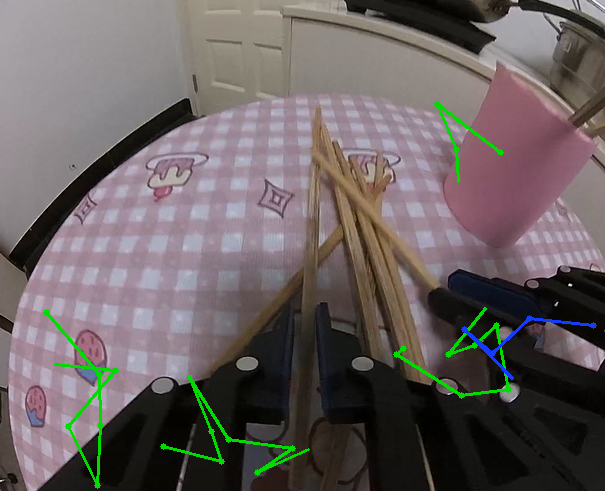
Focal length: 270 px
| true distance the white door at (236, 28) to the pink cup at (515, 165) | 1267 mm |
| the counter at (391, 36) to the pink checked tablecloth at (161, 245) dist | 409 mm |
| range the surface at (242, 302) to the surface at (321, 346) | 60 mm |
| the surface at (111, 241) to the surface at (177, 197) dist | 57 mm |
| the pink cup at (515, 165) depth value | 118 mm |
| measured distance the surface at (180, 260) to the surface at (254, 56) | 1193 mm |
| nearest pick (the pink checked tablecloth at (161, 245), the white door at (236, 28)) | the pink checked tablecloth |
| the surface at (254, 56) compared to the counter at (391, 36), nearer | the counter at (391, 36) |
